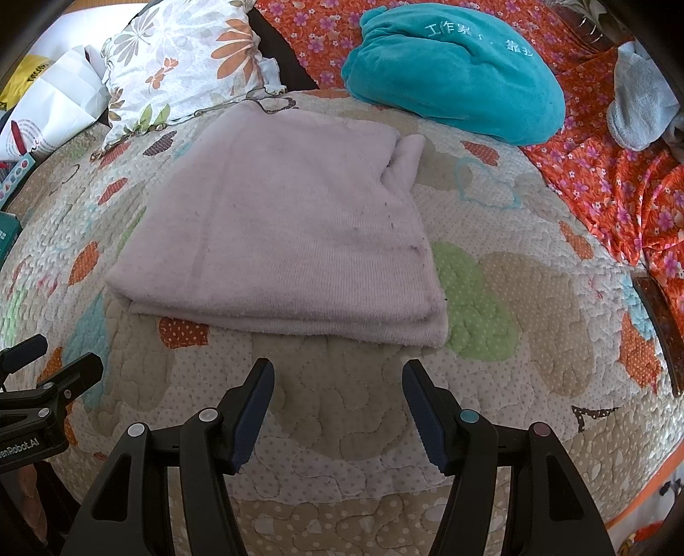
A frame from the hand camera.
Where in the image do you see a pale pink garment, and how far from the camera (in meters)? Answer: (278, 240), 0.138 meters
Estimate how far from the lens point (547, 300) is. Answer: Maybe 0.159 meters.
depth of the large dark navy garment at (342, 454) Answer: This photo doesn't show any large dark navy garment.
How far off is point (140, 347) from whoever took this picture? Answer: Around 0.136 meters.
